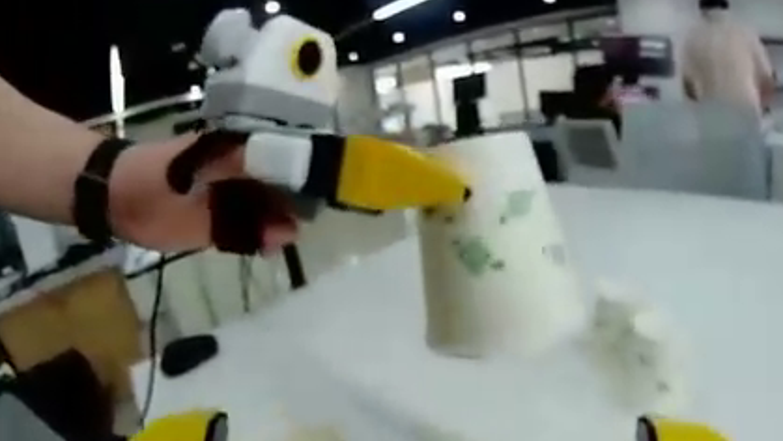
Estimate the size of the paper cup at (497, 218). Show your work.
True span ≈ 8.3 cm
Opposite edges: (491, 137), (507, 352)
Apparent span = √((507 − 491)² + (352 − 137)²) = 216 px
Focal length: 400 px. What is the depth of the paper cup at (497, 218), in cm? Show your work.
Distance = focal length × true span / apparent span = 400 × 8.3 / 216 = 15.4 cm
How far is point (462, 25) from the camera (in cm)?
512.5
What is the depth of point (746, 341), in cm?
33.1
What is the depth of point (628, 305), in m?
0.33
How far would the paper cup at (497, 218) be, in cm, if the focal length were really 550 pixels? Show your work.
Distance = focal length × true span / apparent span = 550 × 8.3 / 216 = 21.1 cm
